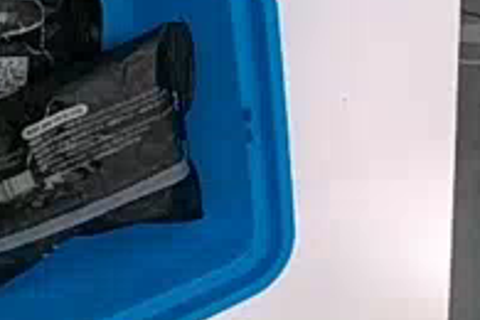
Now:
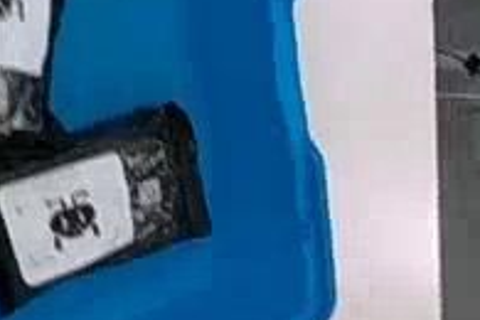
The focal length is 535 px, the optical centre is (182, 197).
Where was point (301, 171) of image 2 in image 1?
[246, 20]
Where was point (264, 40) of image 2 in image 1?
out of view
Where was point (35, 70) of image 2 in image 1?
out of view
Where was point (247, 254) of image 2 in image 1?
hidden
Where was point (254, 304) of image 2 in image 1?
[180, 241]
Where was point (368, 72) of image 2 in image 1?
out of view
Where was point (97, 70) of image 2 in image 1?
out of view
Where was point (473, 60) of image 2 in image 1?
out of view
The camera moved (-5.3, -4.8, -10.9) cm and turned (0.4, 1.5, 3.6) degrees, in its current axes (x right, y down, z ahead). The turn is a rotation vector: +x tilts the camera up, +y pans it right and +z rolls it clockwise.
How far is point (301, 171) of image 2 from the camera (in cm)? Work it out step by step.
Same point in image 1: (246, 20)
Lens distortion: small
With the camera's turn undone = (246, 20) rotated by (-0.4, -1.5, -3.6) degrees = (221, 21)
Shift in y = 21 - 171 = -150 px
Pixels from centre = 21 - 197 = -176 px
Depth = (focal length * move down - pixels from centre * move ahead) / shift = (535 * (-4.8) - (-176) * (-10.9)) / (-150) = (-2568 - 1918.4) / (-150) = -4486.4 / (-150) = 29.9 cm
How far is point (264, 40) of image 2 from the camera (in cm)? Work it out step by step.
Same point in image 1: out of view, so can't triangulate
Depth: about 27.6 cm
